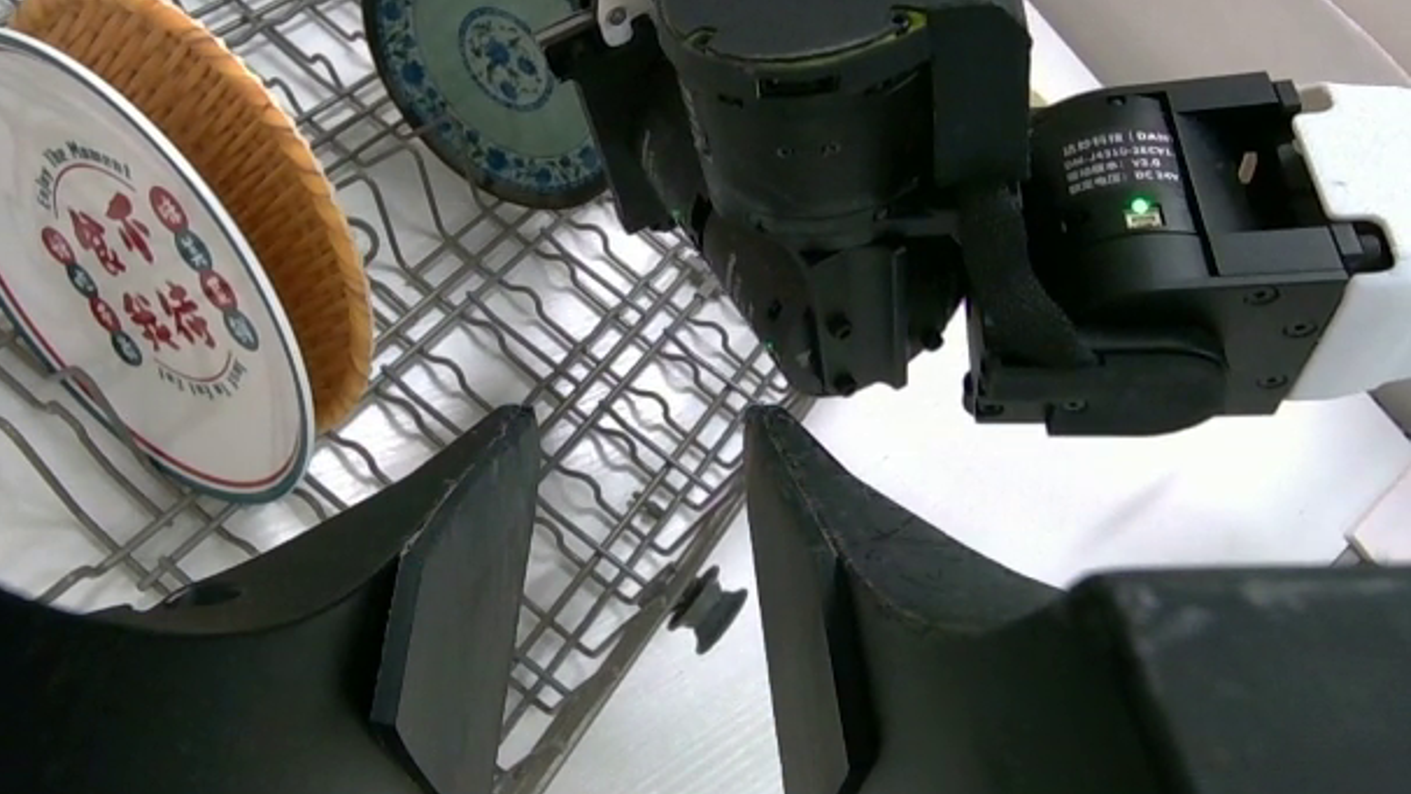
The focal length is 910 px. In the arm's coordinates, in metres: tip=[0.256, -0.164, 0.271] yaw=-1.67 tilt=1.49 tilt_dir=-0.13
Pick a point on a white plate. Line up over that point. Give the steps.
White plate: pixel (98, 238)
Going straight down, the gripper lands at: (438, 718)
Gap right in the image ≈ -0.144 m
Gap up in the image ≈ 0.126 m
Image right, in the arm's axes = (cos(yaw), sin(yaw)) = (cos(-1.67), sin(-1.67)) = (-0.099, -0.995)
Image up, in the arm's axes = (-sin(yaw), cos(yaw)) = (0.995, -0.099)
Move = gap right * image right + gap up * image up = -0.144 * (-0.099, -0.995) + 0.126 * (0.995, -0.099) = (0.140, 0.131) m
New position = tip + move = (0.256, -0.164) + (0.140, 0.131) = (0.396, -0.033) m
Distance to move = sqrt(0.140^2 + 0.131^2) = 0.192 m
Lined up already (within 0.02 m)? 0.192 >= 0.02, so no
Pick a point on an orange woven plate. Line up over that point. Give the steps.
Orange woven plate: pixel (161, 61)
Going straight down, the gripper lands at: (438, 718)
Gap right in the image ≈ -0.123 m
Gap up in the image ≈ 0.146 m
Image right, in the arm's axes = (cos(yaw), sin(yaw)) = (cos(-1.67), sin(-1.67)) = (-0.099, -0.995)
Image up, in the arm's axes = (-sin(yaw), cos(yaw)) = (0.995, -0.099)
Move = gap right * image right + gap up * image up = -0.123 * (-0.099, -0.995) + 0.146 * (0.995, -0.099) = (0.157, 0.108) m
New position = tip + move = (0.256, -0.164) + (0.157, 0.108) = (0.413, -0.056) m
Distance to move = sqrt(0.157^2 + 0.108^2) = 0.191 m
Lined up already (within 0.02 m)? 0.191 >= 0.02, so no
